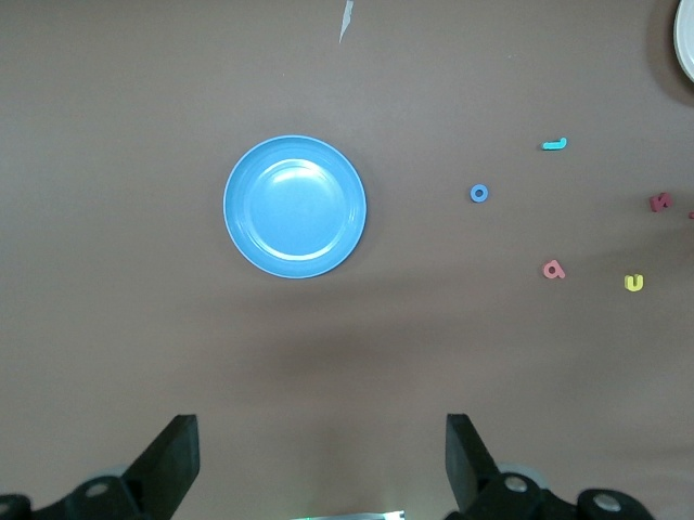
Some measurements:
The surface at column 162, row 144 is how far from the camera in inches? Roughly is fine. 23in.
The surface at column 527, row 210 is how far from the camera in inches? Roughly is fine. 24in.
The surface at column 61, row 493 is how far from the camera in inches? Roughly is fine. 27in.
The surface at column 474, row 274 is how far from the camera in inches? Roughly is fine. 25in.
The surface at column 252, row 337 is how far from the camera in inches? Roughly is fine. 25in.
